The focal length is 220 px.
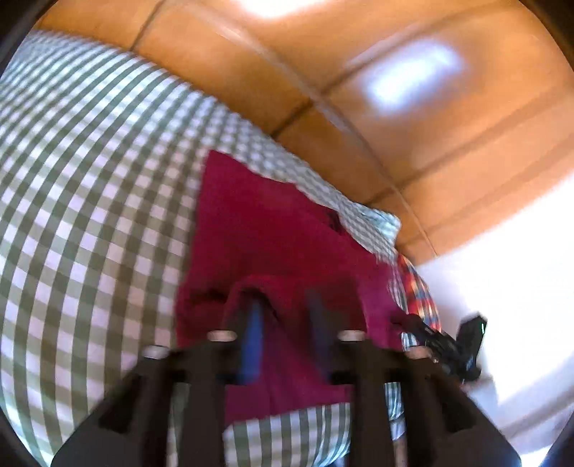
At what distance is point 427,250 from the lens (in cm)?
103.2

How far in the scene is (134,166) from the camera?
192 mm

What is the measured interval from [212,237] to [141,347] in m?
0.127

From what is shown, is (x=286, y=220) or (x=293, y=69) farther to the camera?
(x=293, y=69)

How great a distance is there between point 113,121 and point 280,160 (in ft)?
1.005

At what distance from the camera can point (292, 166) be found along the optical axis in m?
0.435

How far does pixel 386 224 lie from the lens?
747 millimetres

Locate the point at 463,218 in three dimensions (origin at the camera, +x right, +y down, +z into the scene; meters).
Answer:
(0.837, -0.094, 0.790)

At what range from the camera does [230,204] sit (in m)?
0.237

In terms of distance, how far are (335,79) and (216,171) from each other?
0.321 meters

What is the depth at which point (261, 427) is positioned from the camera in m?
0.166

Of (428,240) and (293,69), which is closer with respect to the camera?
(293,69)

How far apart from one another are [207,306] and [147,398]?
0.460 ft

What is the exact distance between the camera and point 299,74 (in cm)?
34.7

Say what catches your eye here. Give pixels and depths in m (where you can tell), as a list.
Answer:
- green-and-white checked bed cover (89, 198)
- magenta garment (265, 230): 0.250 m
- orange-brown padded headboard (358, 72): 0.333 m

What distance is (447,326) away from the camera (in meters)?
0.968

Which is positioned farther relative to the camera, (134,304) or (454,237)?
(454,237)

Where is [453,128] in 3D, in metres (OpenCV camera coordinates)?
(0.460, -0.302, 0.415)
